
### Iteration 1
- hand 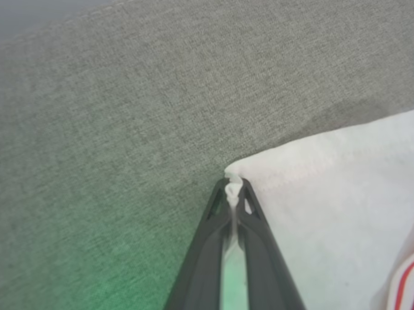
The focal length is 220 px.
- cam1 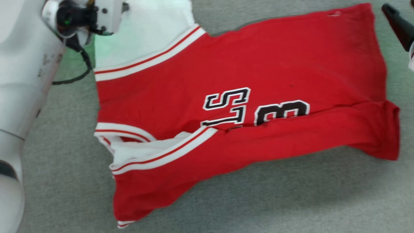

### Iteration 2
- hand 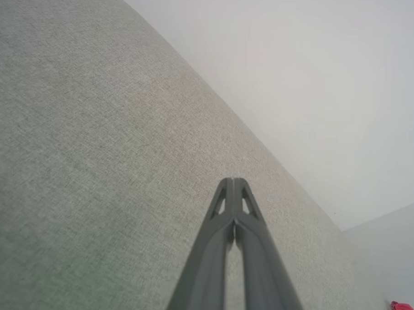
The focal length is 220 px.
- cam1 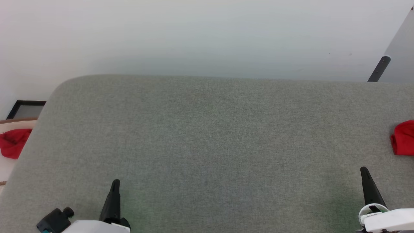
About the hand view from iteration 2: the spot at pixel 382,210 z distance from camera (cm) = 70
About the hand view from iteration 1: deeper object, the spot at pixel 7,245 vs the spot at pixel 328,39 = spot at pixel 328,39
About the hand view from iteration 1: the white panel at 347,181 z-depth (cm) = 10
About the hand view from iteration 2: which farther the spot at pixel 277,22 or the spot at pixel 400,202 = spot at pixel 400,202
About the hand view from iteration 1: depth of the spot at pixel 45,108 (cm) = 11
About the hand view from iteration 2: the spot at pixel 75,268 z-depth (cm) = 14
